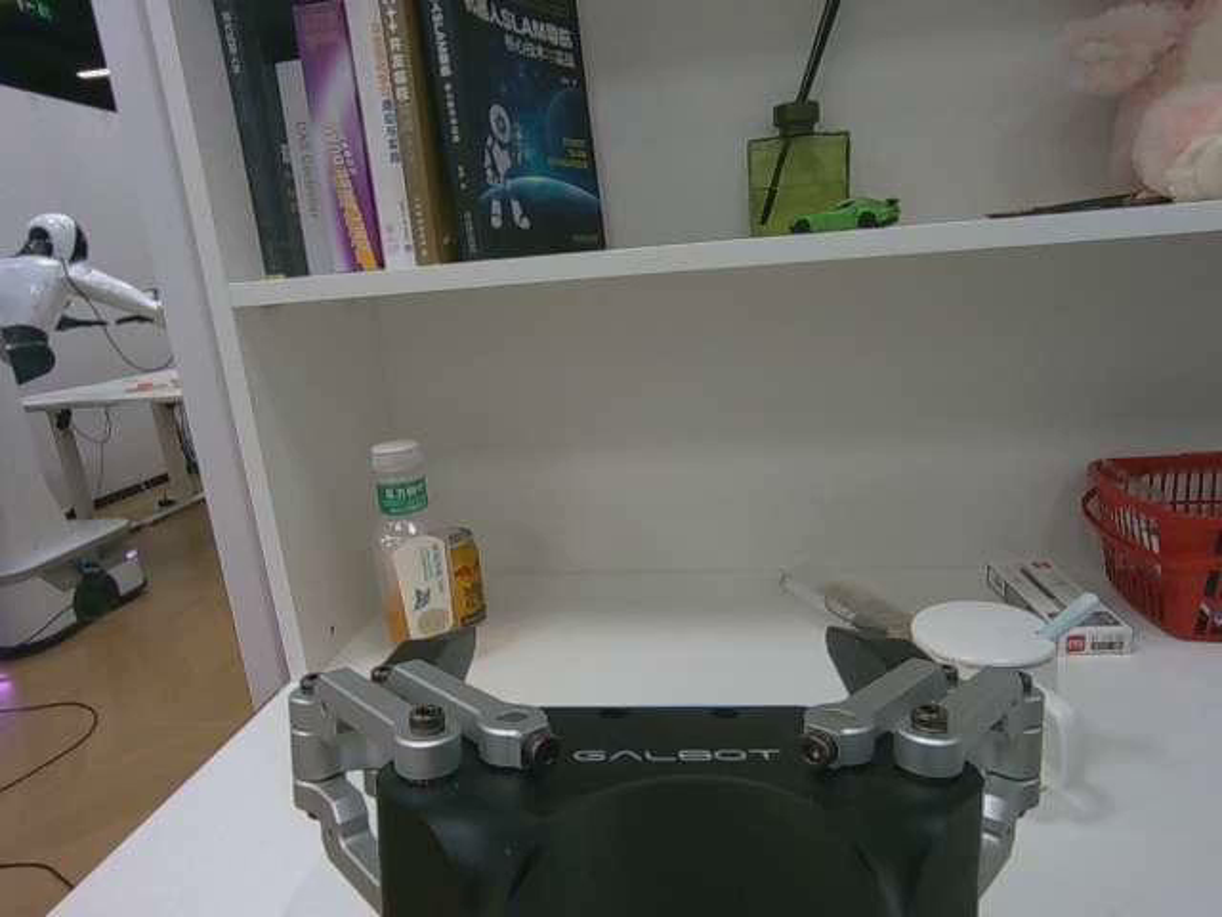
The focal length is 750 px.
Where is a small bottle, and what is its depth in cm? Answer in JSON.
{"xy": [808, 182], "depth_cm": 65.8}
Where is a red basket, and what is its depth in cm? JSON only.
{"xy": [1156, 507], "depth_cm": 57.5}
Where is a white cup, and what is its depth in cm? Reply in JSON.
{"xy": [965, 635], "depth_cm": 45.3}
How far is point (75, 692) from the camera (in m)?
2.141
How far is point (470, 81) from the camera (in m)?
0.555
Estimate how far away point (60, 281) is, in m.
2.611
